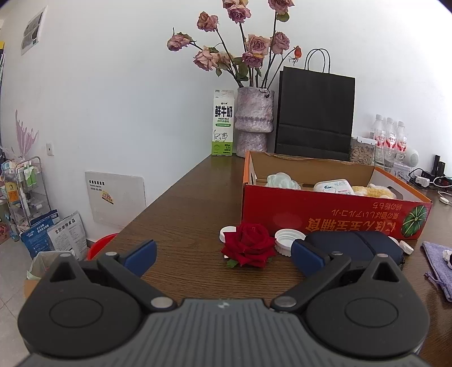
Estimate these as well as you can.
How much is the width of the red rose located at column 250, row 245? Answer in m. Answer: Something like 0.054 m.
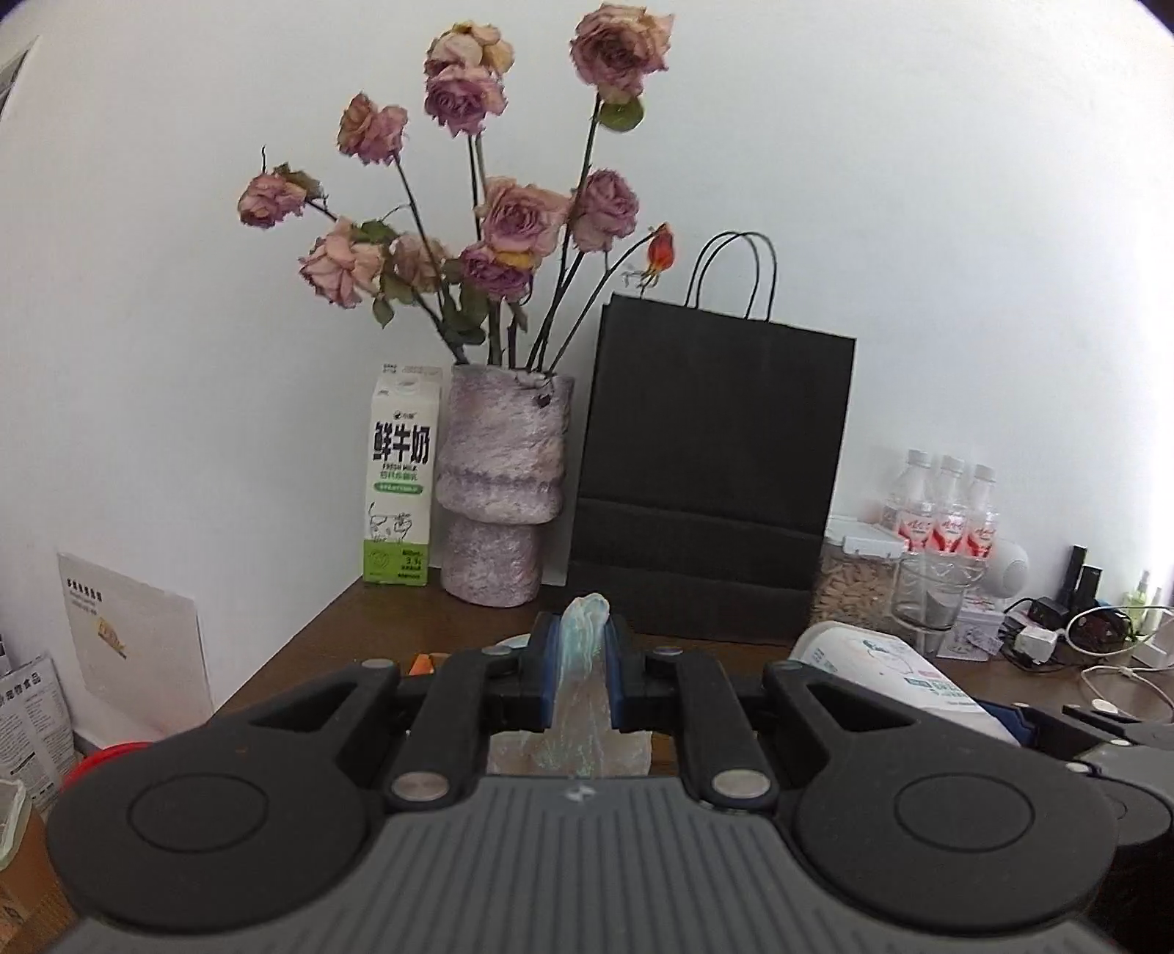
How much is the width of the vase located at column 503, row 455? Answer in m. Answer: Something like 0.127 m.
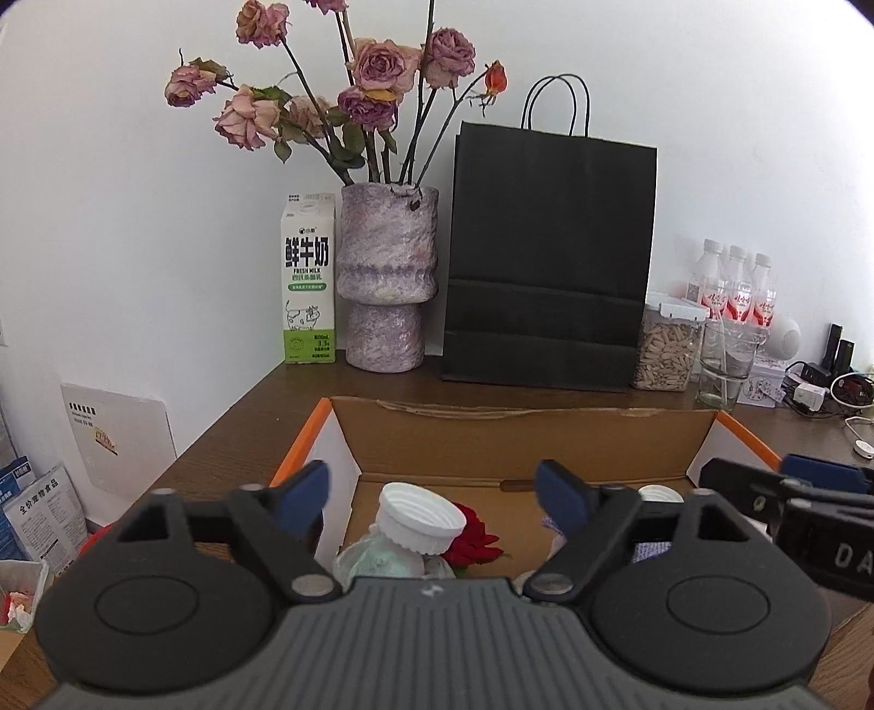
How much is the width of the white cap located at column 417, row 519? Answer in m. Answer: Something like 0.038 m.
